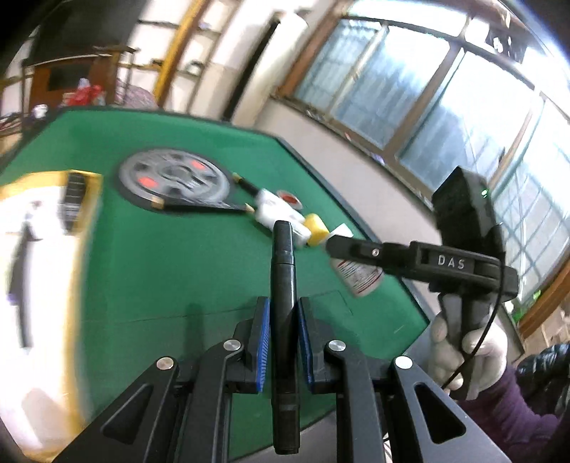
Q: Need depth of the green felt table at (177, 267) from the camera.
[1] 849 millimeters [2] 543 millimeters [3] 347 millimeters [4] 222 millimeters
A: [4] 222 millimeters
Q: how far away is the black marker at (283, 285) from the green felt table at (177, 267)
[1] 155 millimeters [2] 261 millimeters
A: [1] 155 millimeters
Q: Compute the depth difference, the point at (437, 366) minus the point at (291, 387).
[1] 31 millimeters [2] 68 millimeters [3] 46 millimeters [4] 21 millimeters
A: [2] 68 millimeters
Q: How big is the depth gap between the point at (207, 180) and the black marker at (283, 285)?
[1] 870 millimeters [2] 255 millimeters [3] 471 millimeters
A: [2] 255 millimeters
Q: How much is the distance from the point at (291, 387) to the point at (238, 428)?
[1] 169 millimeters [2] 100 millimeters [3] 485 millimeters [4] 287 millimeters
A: [2] 100 millimeters
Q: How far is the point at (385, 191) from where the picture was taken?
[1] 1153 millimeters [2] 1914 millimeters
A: [1] 1153 millimeters
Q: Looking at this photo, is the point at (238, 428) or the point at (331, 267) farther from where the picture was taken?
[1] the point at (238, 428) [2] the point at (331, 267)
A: [2] the point at (331, 267)
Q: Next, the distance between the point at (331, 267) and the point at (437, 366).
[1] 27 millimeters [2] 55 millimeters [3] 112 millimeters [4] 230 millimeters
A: [4] 230 millimeters
